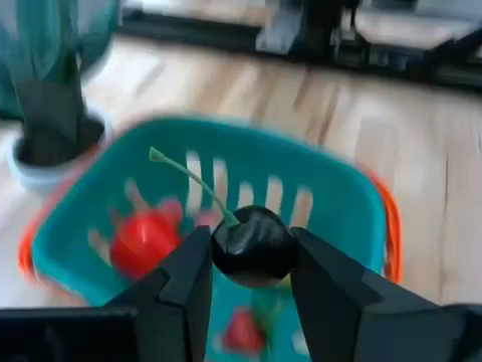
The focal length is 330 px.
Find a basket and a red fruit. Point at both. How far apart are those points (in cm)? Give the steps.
Basket: at (353, 210), depth ≈ 23.7 cm
Red fruit: at (244, 338), depth ≈ 25.0 cm
Gap in the image plane ≈ 12.7 cm
Depth gap = 25.0 − 23.7 = 1.3 cm
Distance = √(gap in the image plane² + depth gap²) = √(12.7² + 1.3²) = 12.8 cm
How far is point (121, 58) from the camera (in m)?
0.517
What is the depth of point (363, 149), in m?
0.371
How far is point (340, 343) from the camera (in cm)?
6.6
